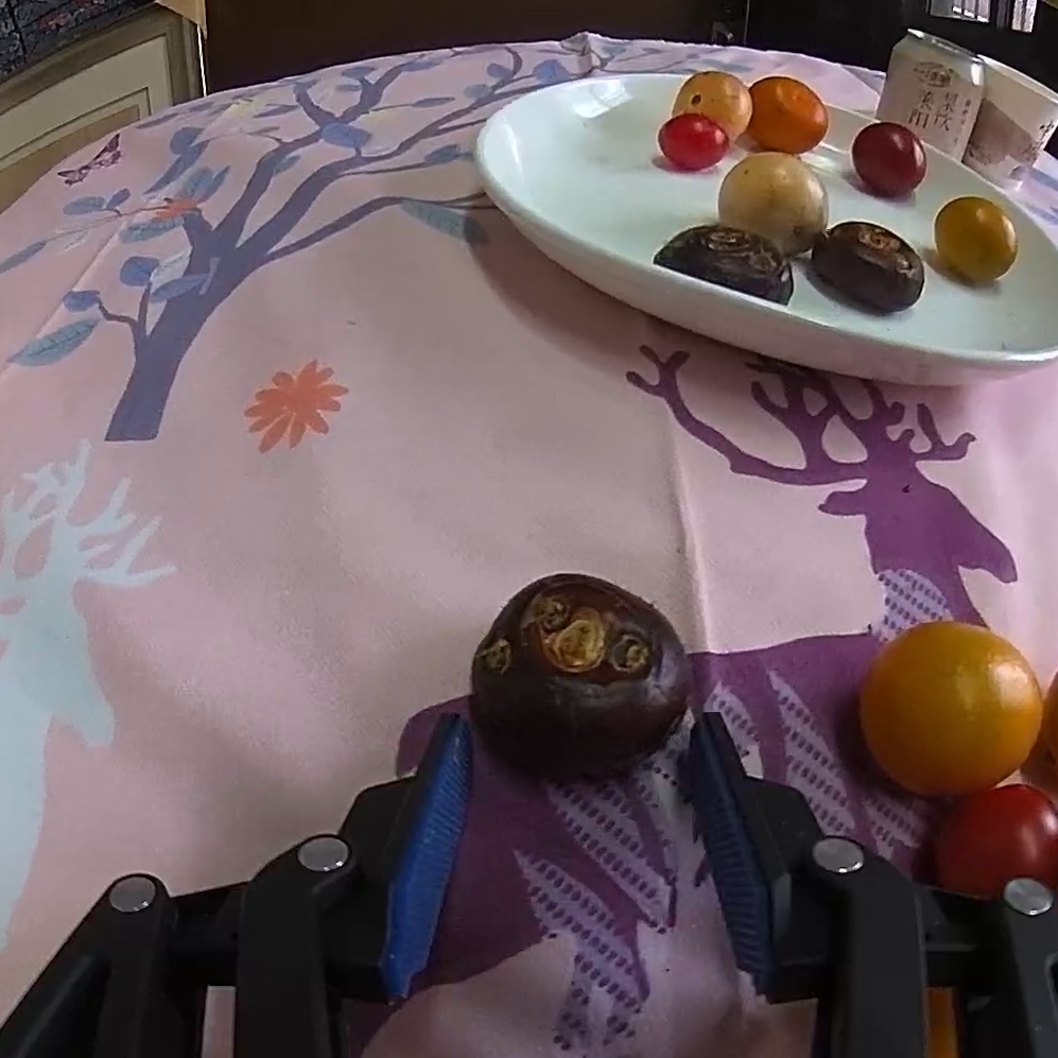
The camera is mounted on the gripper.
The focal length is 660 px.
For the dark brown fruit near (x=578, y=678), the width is 0.04m.
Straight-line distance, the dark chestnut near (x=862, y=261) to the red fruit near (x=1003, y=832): 0.18m.
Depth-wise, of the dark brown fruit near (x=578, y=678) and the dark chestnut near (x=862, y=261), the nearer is the dark brown fruit.
